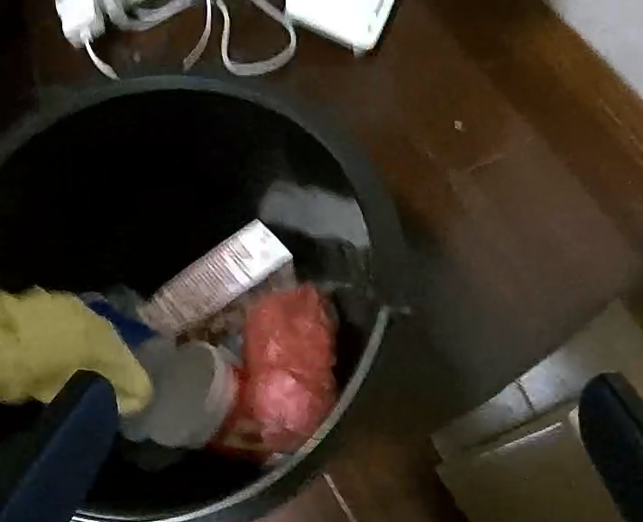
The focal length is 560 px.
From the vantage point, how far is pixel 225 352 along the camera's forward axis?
13.40 inches

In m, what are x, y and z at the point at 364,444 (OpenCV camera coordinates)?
(0.035, 0.152, 0.441)

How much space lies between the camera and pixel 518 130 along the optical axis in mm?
573

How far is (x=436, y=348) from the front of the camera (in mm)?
476

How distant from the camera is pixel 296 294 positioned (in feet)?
1.08

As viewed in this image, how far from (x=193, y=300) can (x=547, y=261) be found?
340 millimetres

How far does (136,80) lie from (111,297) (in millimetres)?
176

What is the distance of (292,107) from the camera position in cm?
27.8

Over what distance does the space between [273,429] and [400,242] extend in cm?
13.3

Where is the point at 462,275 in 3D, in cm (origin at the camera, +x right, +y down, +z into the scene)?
(13.0, 1.4, 50.4)

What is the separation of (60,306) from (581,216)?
0.49 meters

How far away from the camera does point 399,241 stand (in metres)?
0.24

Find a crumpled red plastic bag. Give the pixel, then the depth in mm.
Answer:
(286,361), 312 mm

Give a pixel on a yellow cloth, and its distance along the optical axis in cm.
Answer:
[14, 333], 23.8 cm

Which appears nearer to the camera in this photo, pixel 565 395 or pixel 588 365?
pixel 588 365

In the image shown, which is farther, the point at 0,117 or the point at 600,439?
the point at 0,117

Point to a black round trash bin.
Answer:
(386,225)

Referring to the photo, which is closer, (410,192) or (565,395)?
(565,395)

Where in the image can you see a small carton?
[223,279]

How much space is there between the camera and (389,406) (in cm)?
45.5

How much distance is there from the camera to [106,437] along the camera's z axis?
106 mm
